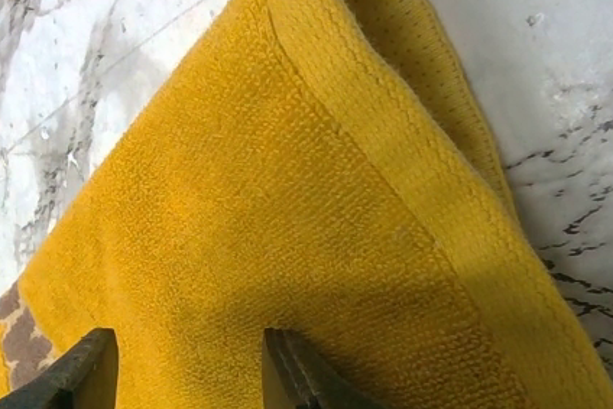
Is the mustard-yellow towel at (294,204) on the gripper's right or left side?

To line up with the mustard-yellow towel, the gripper must shift right.

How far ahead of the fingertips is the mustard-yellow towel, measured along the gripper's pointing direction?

Ignoring sideways offset, the mustard-yellow towel is ahead of the fingertips along the gripper's pointing direction by 0.9 centimetres.

